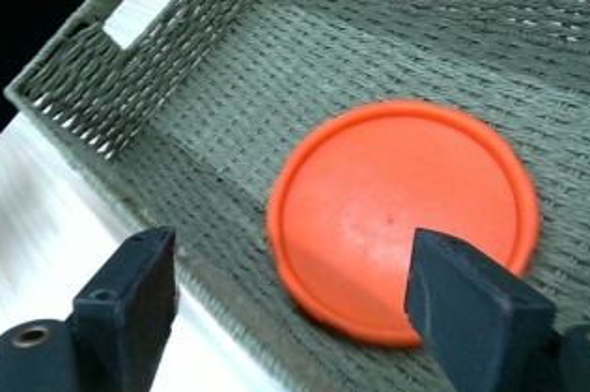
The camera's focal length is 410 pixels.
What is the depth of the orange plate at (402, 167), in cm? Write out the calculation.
Actual size ~ 15.3 cm
Edge pixels: (288, 288), (507, 143)
Size in pixels = sqrt((507 - 288)**2 + (288 - 143)**2) = 263 px
Depth = focal length * actual size / size in pixels = 410 * 15.3 / 263 = 23.9 cm
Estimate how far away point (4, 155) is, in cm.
51.3
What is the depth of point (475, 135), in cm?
24.3
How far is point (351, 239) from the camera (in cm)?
25.7
